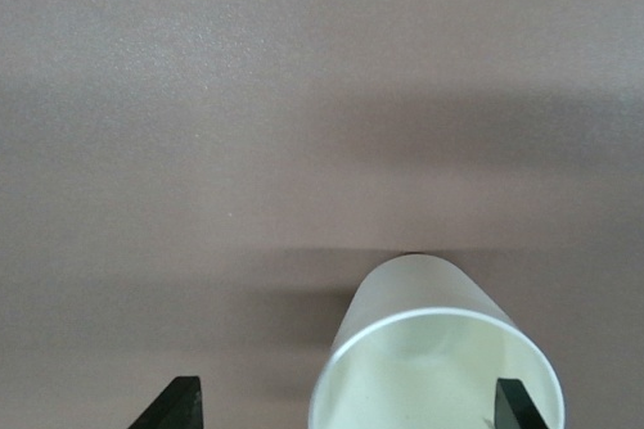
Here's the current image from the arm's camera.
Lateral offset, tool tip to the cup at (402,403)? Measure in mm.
20 millimetres to the right
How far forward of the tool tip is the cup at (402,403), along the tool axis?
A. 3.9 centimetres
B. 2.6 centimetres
A
